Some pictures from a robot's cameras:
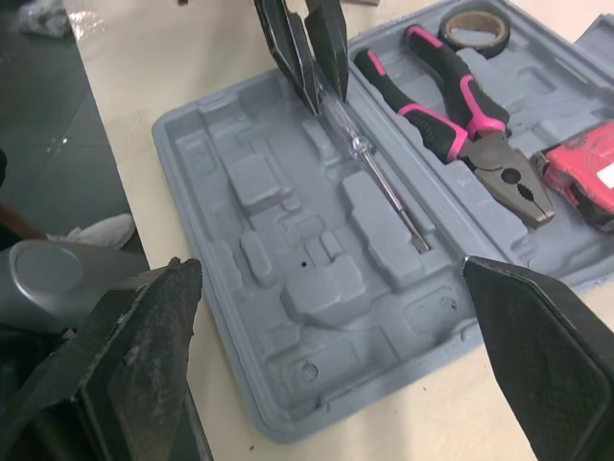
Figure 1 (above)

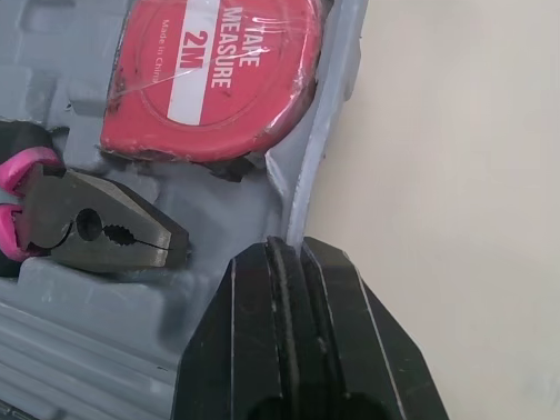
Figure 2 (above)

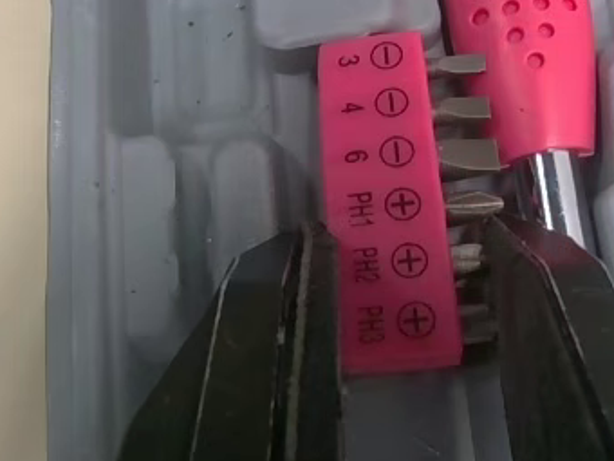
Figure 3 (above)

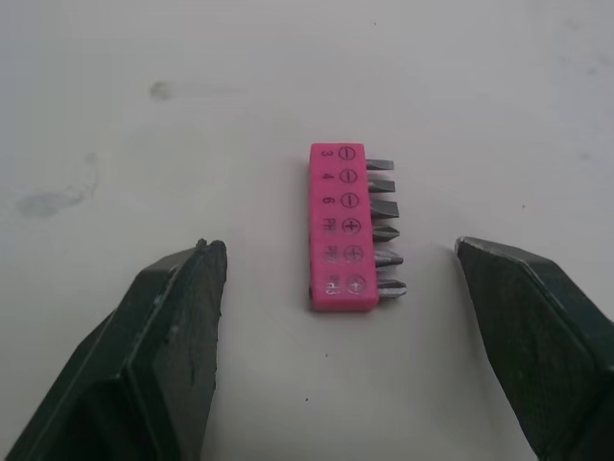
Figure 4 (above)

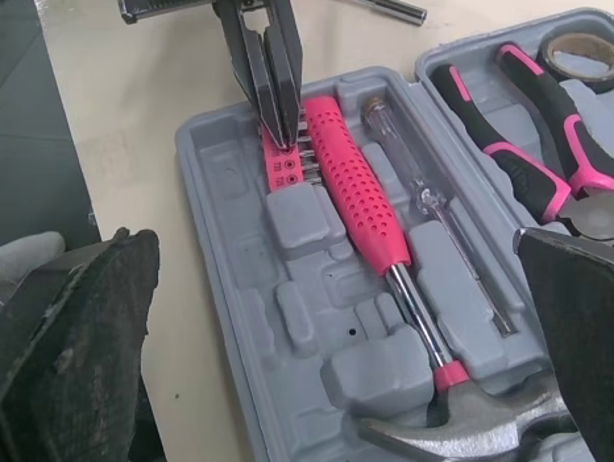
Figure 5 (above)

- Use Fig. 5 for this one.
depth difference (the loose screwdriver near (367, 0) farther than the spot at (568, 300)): 24.4 cm
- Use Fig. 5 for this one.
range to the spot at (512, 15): 31.3 cm
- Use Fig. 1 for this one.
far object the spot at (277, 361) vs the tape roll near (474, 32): The tape roll near (474, 32)
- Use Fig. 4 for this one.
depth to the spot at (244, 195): 11.5 cm
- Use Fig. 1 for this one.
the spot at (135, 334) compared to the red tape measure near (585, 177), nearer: The spot at (135, 334)
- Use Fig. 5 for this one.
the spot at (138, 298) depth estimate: 9.1 cm
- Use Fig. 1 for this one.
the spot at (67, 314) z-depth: 32.5 cm
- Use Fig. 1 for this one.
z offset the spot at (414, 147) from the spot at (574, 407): 14.8 cm
